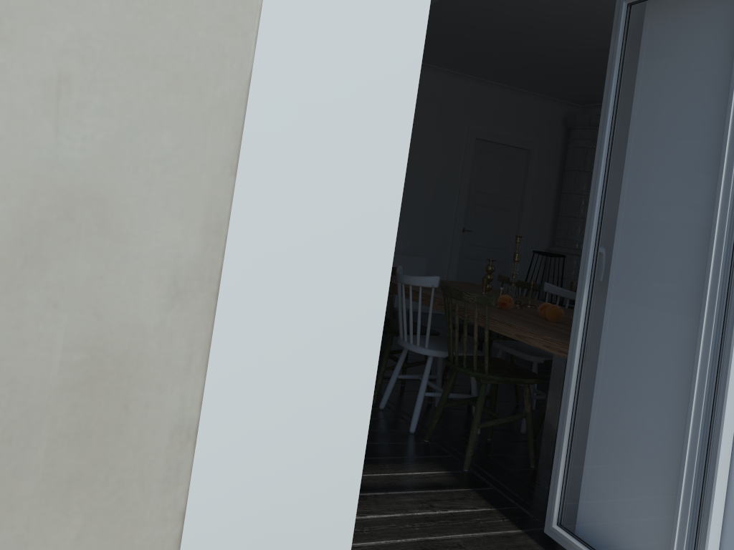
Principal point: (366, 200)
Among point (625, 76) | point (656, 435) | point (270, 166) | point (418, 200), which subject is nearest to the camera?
point (270, 166)

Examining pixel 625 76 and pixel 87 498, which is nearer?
pixel 87 498

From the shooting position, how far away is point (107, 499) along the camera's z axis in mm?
910

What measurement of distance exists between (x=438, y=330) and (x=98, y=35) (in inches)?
248

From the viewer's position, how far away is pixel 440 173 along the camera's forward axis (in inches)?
320

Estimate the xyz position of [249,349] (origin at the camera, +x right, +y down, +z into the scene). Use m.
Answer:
(-0.20, 0.26, 1.08)

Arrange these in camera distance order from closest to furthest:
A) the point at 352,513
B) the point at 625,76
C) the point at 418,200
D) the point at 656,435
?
the point at 352,513 < the point at 418,200 < the point at 656,435 < the point at 625,76

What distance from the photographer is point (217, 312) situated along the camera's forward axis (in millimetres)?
1056

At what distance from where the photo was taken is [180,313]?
94 centimetres

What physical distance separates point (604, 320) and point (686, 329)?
2.09 meters

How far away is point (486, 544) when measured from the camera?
2249 mm

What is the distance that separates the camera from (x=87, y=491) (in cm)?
90

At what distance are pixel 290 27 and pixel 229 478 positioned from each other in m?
0.78

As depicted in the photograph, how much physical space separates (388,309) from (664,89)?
1391 cm

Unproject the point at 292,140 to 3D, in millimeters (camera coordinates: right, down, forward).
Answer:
(-130, -104, 1098)

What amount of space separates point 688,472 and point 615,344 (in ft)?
46.6

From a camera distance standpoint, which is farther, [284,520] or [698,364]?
[698,364]

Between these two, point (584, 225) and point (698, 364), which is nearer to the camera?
point (698, 364)

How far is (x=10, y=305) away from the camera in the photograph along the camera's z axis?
0.85 m

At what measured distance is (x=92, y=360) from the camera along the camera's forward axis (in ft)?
2.94

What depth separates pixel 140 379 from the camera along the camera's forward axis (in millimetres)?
923

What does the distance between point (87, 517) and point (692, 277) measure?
1681cm

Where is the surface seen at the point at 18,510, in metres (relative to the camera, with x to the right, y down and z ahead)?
(-0.48, 0.42, 0.86)
